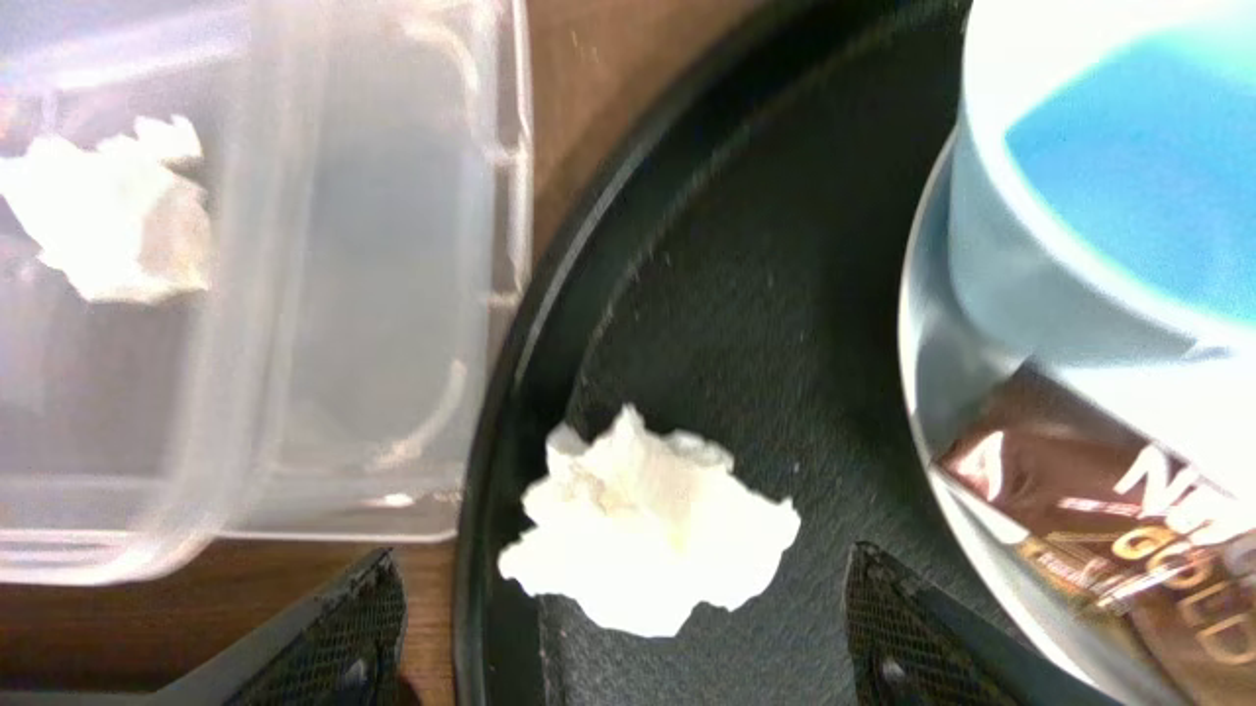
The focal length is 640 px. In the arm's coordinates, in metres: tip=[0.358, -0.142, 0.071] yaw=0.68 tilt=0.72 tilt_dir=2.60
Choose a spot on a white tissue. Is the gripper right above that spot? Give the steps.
White tissue: at (656, 538)
Going straight down, the gripper lands at: (684, 552)
Gap right in the picture ≈ -0.007 m
Gap up in the picture ≈ 0.003 m
Picture right, in the arm's axes = (cos(yaw), sin(yaw)) = (cos(0.68), sin(0.68)) = (0.778, 0.629)
Picture up, in the arm's axes = (-sin(yaw), cos(yaw)) = (-0.629, 0.778)
Move = gap right × picture right + gap up × picture up = -0.007 × (0.778, 0.629) + 0.003 × (-0.629, 0.778) = (-0.007, -0.002) m
Target = tip + move = (0.358, -0.142) + (-0.007, -0.002) = (0.351, -0.144) m
Length of the move = √((-0.007)² + (-0.002)²) = 0.007 m
Lined up (within 0.02 m)? 0.007 < 0.02, so yes
